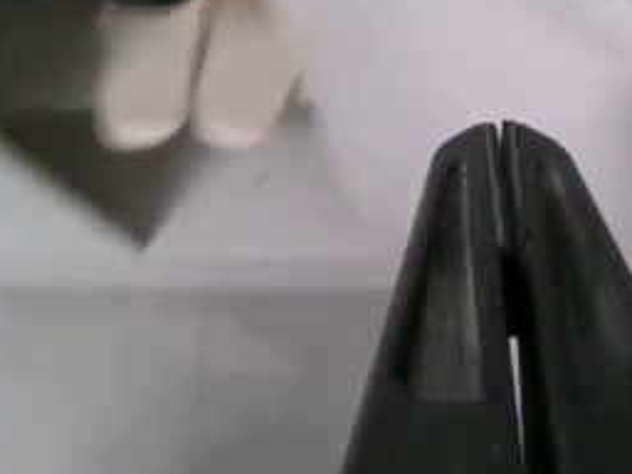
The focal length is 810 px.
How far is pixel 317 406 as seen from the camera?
3.384 feet

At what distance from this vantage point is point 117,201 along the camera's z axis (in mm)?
965

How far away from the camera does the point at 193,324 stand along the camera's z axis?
1.078 meters

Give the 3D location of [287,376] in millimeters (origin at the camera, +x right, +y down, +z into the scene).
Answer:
(-31, 176, 1050)

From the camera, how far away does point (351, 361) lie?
103.9cm

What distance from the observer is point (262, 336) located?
3.486ft

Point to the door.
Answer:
(497, 1)

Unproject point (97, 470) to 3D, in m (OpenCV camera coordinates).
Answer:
(-0.263, 0.288, 1.069)

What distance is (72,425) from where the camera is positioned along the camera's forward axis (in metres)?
1.088

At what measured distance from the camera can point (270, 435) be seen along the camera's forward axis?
1.035 m

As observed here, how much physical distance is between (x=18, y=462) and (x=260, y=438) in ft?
1.006

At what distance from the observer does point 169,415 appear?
106.6cm
